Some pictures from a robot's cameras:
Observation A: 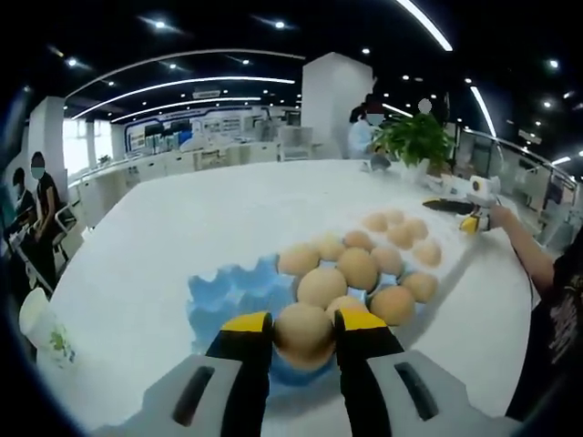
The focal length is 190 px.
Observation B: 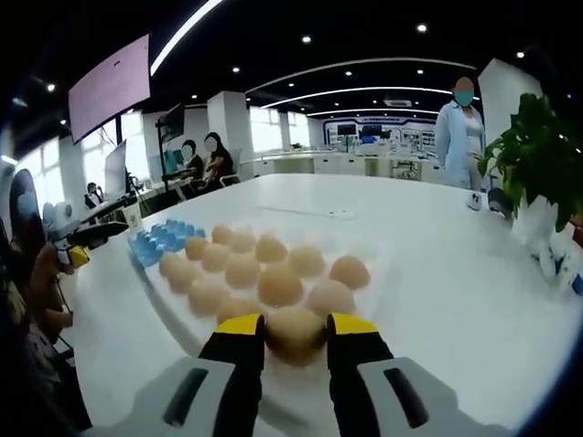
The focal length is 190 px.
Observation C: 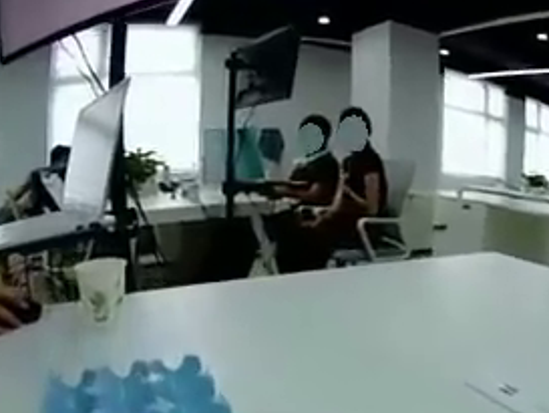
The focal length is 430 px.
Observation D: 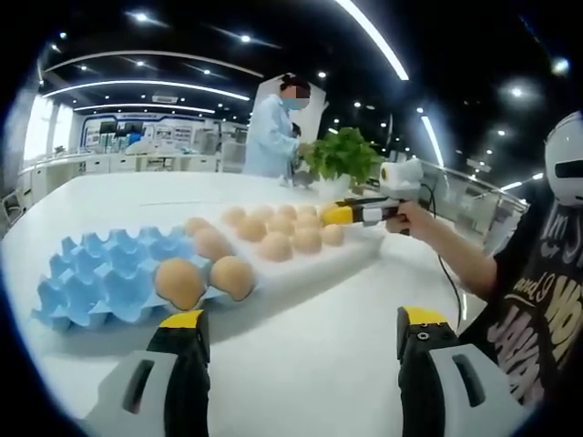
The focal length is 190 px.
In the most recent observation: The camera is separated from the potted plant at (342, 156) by seven hundred twenty-eight millimetres.
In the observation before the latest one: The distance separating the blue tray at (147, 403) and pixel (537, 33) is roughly five thousand one hundred fifty-six millimetres.
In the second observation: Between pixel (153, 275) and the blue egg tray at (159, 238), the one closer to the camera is pixel (153, 275).
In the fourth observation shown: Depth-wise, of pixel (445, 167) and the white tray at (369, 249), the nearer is the white tray at (369, 249).
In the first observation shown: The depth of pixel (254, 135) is three thousand two hundred ninety-five millimetres.
